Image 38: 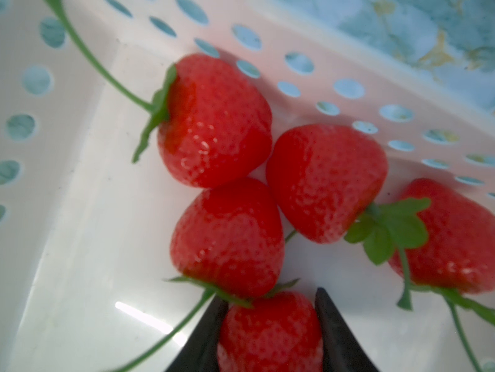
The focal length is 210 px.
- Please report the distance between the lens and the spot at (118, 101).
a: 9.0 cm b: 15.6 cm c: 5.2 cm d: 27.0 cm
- a
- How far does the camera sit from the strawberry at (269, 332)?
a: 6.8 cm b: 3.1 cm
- a
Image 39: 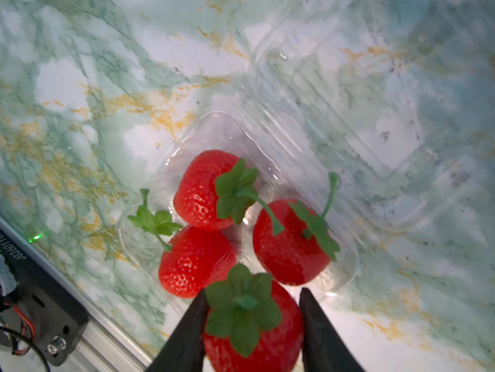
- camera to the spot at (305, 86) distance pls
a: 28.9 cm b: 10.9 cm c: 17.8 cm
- b
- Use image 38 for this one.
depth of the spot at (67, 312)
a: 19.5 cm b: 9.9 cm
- b
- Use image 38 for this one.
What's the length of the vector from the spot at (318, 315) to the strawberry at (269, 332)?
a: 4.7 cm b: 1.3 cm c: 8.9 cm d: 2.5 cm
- d
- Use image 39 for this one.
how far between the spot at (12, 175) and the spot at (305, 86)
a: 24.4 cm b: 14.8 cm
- a
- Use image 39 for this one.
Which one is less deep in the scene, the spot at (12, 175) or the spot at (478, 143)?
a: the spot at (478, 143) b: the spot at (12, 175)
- a
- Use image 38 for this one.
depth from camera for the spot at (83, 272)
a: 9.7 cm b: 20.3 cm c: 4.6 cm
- a
